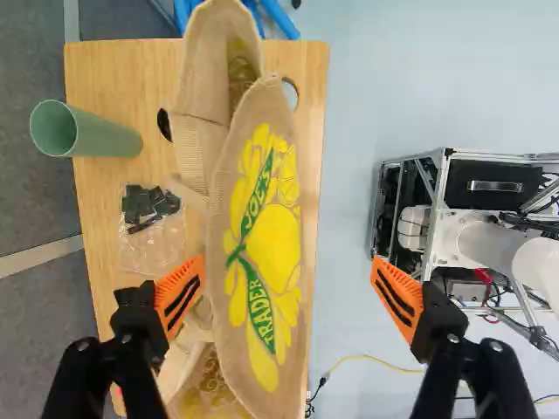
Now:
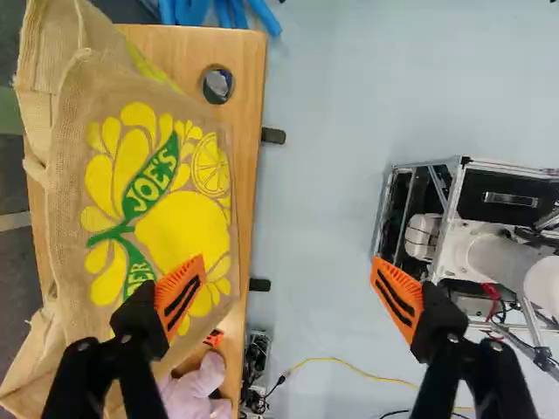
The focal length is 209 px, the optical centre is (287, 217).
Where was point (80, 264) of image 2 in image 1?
[223, 287]
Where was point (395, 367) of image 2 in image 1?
hidden
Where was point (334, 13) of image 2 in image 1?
[349, 15]
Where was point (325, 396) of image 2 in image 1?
[358, 393]
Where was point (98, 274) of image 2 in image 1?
[231, 295]
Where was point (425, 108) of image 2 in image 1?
[442, 103]
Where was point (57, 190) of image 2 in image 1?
[215, 216]
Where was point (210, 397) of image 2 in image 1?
hidden
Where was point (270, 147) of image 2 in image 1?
hidden
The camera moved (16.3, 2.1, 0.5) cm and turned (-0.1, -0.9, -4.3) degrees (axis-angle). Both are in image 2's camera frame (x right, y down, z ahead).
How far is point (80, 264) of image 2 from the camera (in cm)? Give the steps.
In image 1: (223, 287)
Lens distortion: small
Corrected for the turn = (223, 287) rotated by (0.1, 0.9, 4.3) degrees = (222, 281)
Parallax in x = 222 - 80 = 142 px
Pixels from centre = 222 - 287 = -65 px
Depth = (focal length * move right - pixels from centre * move ahead) / parallax = (209 * 16.3 - (-65) * 0.5) / 142 = (3406.7 - (-32.5)) / 142 = 3439.2 / 142 = 24.2 cm
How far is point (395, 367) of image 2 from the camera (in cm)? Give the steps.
In image 1: hidden, so can't triangulate
Estimated depth ≈ 133.7 cm
